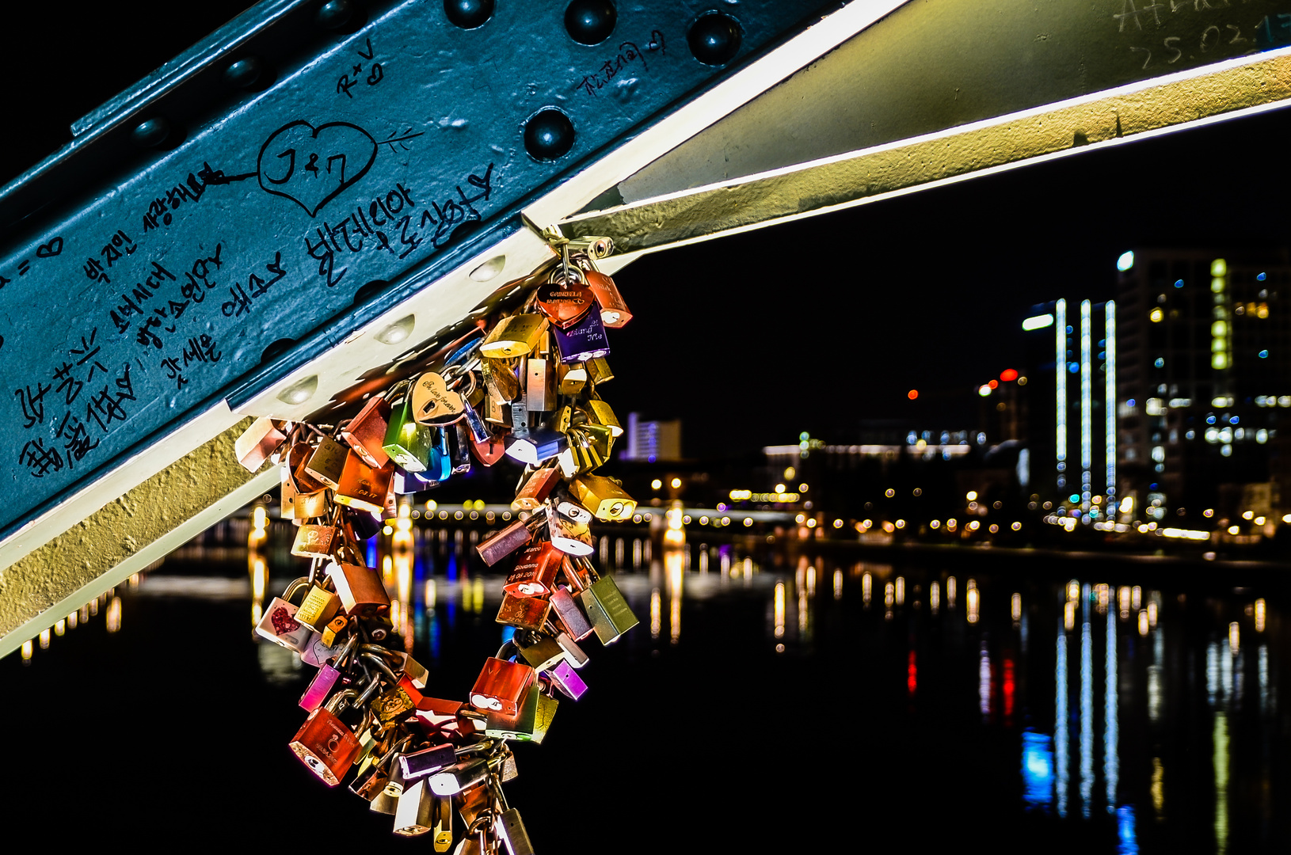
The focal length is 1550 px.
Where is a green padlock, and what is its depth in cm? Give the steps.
Pixel: (408, 438)
Endpoints: (399, 404), (417, 471)
Apparent size = √((417 - 399)² + (471 - 404)²) = 69 px
True size ≈ 3.9 cm
Distance = focal length · true size / apparent size = 1550 · 3.9 / 69 = 87.6 cm
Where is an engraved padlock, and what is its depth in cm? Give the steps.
Pixel: (327, 740)
Endpoints: (323, 781), (337, 693)
Apparent size = √((337 - 323)² + (781 - 693)²) = 89 px
True size ≈ 5.3 cm
Distance = focal length · true size / apparent size = 1550 · 5.3 / 89 = 92.3 cm
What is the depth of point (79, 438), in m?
0.797
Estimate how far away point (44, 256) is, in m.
0.791
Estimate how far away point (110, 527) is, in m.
1.061
